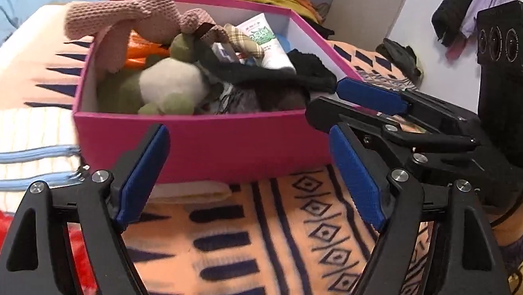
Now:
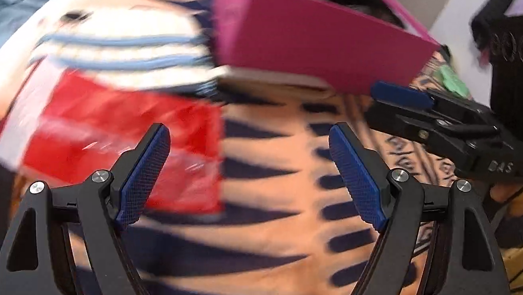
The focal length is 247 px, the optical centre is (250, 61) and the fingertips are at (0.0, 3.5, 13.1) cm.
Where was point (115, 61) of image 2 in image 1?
[5, 181]
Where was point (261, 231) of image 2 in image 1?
out of view
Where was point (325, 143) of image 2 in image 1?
[217, 260]
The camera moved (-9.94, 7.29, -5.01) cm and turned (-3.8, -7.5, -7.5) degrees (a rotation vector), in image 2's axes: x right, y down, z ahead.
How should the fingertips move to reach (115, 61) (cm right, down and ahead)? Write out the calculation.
Match in image 1: (5, 181)
Lens distortion: too large to triangulate
Depth ~ 20.5 cm
Right of the camera ~ -12.5 cm
Down from the camera ~ 0.1 cm
Offset = (right, down, depth) - fingertips = (-12.5, 0.1, 20.5) - (0.0, 3.5, 13.1) = (-12.5, -3.4, 7.4) cm
Between the fingers? no
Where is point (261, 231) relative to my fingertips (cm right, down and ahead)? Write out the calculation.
Match in image 1: out of view, so can't triangulate
Depth ~ 14.0 cm
Right of the camera ~ 0.8 cm
Down from the camera ~ 11.7 cm
Offset = (right, down, depth) - fingertips = (0.8, 11.7, 14.0) - (0.0, 3.5, 13.1) = (0.8, 8.2, 0.9) cm
Between the fingers? no
